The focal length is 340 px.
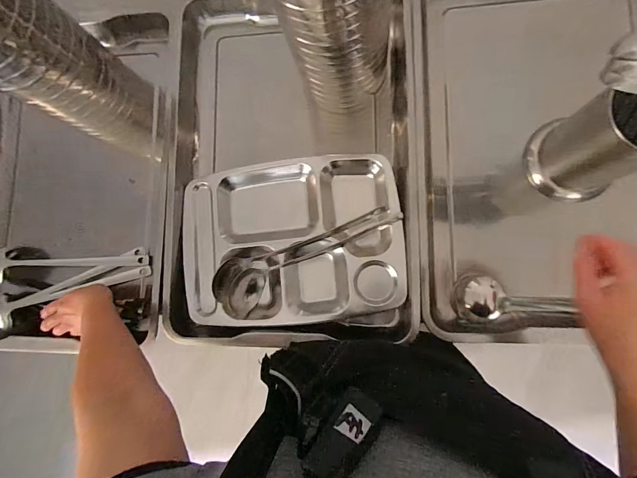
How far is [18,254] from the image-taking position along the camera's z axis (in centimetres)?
63.1

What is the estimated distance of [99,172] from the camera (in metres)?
0.824

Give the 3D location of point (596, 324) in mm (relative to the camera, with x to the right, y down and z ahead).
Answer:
(265, 81, 319)

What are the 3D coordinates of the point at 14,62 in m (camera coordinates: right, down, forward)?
(-0.397, -0.230, 0.439)

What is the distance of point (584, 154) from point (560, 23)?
0.255 m

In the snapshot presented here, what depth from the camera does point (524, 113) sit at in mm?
618

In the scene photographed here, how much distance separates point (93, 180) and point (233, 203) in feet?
1.551

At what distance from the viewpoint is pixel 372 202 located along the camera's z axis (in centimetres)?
54.2

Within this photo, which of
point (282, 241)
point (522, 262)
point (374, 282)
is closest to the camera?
point (374, 282)

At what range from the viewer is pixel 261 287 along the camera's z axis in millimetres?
545

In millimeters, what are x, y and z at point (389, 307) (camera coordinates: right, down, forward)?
(107, 103, 503)

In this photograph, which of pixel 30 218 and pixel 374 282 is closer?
pixel 374 282

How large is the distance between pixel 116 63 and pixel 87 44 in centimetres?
5.2

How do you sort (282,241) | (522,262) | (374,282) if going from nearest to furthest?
1. (374,282)
2. (282,241)
3. (522,262)

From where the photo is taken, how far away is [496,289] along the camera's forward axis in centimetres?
48.0

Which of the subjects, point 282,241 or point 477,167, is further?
point 477,167

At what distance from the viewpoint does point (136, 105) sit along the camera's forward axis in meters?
0.605

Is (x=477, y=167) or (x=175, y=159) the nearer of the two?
(x=175, y=159)

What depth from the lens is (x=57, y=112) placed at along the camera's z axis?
54.5 centimetres

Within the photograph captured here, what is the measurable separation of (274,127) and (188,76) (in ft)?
0.550

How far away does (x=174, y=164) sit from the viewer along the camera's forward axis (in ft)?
1.831

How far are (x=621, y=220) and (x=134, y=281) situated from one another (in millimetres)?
818

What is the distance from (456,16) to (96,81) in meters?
0.600
